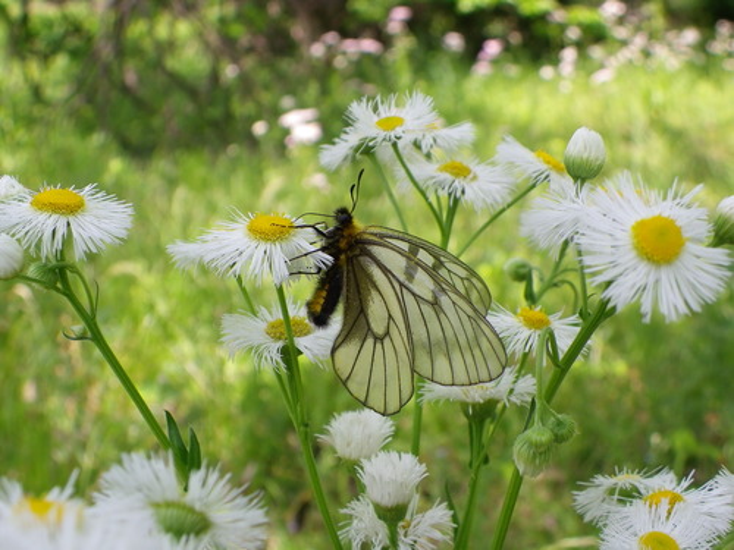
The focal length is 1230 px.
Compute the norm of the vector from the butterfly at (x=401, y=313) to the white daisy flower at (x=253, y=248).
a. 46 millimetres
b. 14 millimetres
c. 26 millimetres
c
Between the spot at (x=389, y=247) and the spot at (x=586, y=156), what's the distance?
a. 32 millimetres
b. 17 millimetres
a
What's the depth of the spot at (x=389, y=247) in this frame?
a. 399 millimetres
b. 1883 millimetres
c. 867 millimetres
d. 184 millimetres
d
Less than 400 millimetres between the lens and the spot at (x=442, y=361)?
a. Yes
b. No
a
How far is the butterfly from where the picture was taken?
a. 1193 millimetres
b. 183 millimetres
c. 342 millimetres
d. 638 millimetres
b
